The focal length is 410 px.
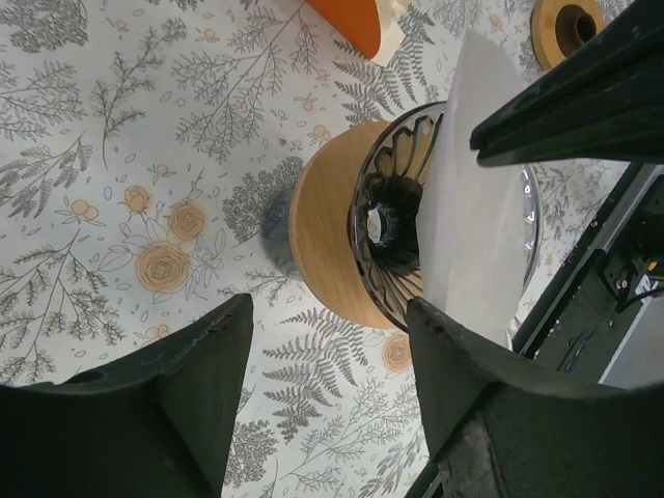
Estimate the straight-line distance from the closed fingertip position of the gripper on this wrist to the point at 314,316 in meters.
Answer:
0.23

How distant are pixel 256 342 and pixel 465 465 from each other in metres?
0.28

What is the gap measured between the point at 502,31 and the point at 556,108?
1.424ft

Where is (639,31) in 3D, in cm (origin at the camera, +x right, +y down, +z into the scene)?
(6.4, -4.6, 8.4)

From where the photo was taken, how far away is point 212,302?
1.092 ft

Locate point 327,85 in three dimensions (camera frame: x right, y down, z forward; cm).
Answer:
(-0.6, -15.2, 36.7)

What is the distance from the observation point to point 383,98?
392mm

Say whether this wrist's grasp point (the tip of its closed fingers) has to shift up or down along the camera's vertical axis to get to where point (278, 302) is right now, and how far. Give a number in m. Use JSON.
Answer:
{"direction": "down", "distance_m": 0.024}

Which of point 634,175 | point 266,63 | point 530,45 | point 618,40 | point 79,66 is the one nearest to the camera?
point 618,40

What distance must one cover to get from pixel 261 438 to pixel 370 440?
112 mm

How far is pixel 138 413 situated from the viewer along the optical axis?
0.06m

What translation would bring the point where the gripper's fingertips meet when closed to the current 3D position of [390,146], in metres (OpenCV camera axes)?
(0.026, -0.065, 0.025)

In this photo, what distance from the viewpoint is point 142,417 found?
0.215 ft

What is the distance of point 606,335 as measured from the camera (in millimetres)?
537

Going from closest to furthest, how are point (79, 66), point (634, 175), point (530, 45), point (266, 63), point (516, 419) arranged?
point (516, 419)
point (79, 66)
point (266, 63)
point (530, 45)
point (634, 175)

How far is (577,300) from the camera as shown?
0.52m

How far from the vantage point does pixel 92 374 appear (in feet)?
0.25

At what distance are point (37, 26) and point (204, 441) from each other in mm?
324

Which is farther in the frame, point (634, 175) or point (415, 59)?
point (634, 175)

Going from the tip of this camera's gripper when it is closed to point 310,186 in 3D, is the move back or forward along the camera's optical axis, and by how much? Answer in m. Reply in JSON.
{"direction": "forward", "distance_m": 0.064}

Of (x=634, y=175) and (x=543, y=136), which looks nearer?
(x=543, y=136)

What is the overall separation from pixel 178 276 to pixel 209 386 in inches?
9.50

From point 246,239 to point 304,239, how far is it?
14.2 cm

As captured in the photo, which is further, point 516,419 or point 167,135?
point 167,135

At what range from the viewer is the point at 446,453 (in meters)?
0.10

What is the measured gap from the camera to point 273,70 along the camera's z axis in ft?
1.14

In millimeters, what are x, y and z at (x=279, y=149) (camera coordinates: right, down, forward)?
(-47, -89, 352)
